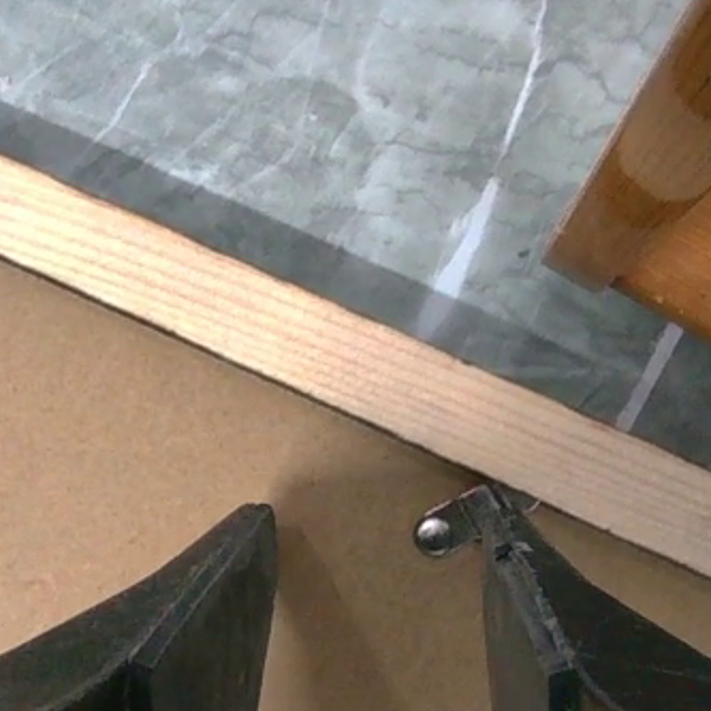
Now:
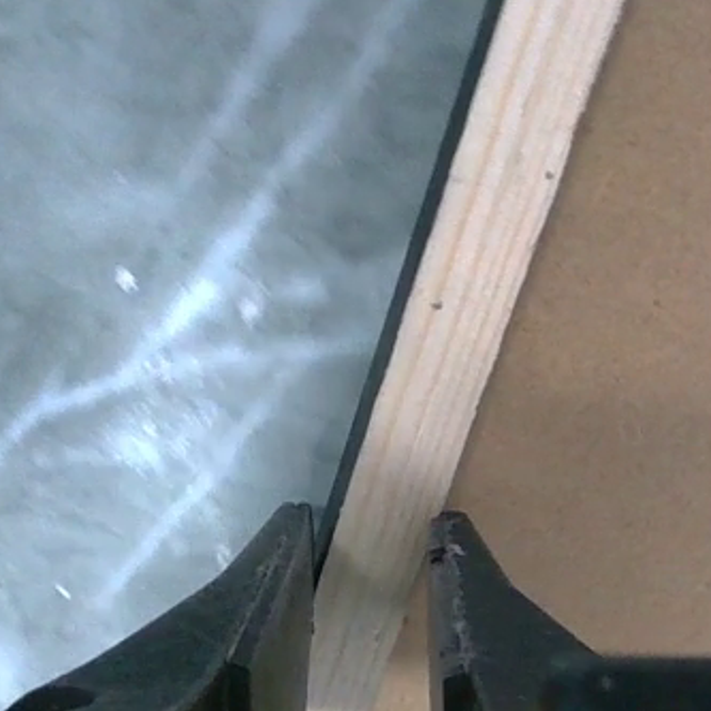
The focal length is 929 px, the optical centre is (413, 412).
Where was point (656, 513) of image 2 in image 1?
out of view
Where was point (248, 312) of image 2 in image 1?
out of view
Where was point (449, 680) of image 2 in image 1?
on the gripper
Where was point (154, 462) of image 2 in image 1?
out of view
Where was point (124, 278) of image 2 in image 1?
out of view
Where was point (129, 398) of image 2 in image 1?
out of view
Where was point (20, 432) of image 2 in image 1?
out of view
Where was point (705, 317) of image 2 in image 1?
out of view
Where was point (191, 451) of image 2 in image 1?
out of view
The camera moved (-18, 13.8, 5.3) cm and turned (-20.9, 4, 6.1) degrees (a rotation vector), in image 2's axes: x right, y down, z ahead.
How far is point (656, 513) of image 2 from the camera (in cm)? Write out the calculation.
Same point in image 1: out of view, so can't triangulate
Depth by eye: about 16.2 cm
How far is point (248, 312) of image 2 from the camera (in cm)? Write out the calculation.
Same point in image 1: out of view, so can't triangulate
Depth by eye: about 15.0 cm
